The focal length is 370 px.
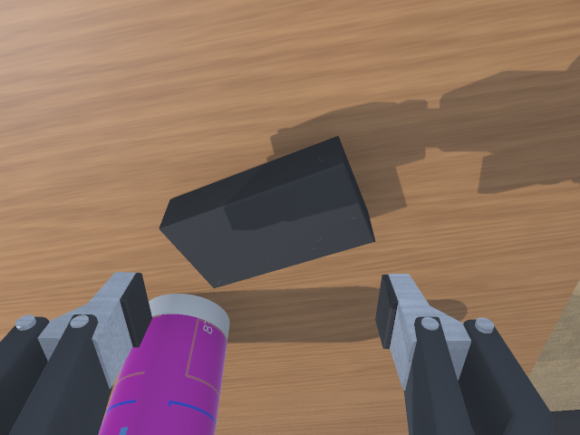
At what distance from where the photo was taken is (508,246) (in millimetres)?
205

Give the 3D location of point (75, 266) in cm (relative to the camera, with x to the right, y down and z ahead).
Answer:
(-12.5, 2.9, 21.6)

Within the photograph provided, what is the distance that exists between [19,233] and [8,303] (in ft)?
0.238

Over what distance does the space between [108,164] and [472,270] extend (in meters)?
0.205

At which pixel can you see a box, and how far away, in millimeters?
[271,216], 160 millimeters

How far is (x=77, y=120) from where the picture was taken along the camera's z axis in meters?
0.155

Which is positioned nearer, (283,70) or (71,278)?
(283,70)

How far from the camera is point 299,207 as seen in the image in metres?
0.156

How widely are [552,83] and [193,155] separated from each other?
5.88 inches

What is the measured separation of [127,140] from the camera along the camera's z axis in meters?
0.161

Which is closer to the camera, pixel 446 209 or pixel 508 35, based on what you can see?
pixel 508 35

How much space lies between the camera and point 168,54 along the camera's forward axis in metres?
0.137

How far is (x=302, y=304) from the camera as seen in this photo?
9.49 inches

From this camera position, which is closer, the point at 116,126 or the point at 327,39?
the point at 327,39

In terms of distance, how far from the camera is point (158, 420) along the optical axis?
0.178m

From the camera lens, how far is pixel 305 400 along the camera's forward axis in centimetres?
33.8

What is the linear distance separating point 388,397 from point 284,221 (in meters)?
0.253

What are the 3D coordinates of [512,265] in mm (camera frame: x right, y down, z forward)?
(129, 28, 216)
